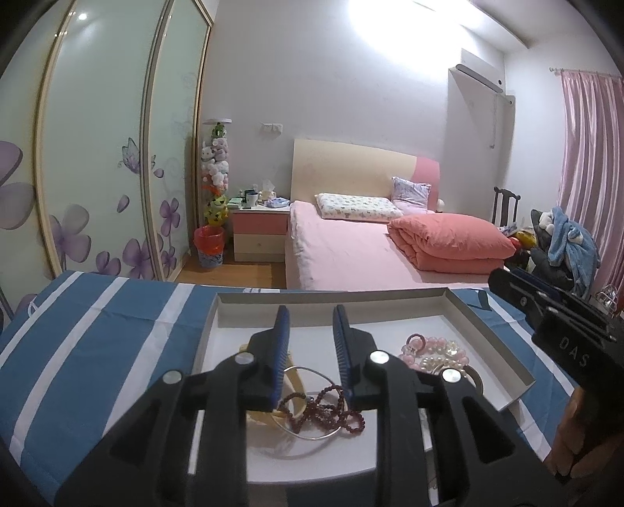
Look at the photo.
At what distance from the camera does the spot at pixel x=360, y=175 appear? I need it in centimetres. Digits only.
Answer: 204.5
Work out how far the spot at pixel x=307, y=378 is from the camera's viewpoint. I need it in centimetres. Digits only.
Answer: 20.6
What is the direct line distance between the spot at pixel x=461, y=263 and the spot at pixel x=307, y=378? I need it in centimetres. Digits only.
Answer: 120.0
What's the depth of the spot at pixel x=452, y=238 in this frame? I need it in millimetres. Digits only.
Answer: 1060
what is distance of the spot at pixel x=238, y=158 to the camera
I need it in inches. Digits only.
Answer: 75.8
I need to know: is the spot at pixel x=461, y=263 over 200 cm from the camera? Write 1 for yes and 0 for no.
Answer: 0
